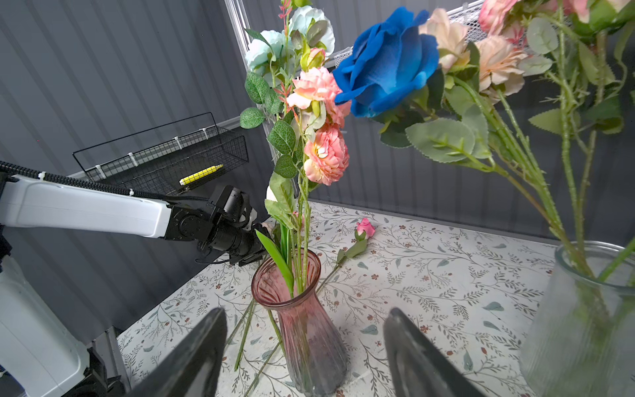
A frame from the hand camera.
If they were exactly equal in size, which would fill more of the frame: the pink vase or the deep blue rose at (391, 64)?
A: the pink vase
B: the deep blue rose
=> B
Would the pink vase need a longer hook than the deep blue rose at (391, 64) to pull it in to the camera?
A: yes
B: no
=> A
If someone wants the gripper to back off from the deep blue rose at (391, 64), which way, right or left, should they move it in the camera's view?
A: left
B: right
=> A
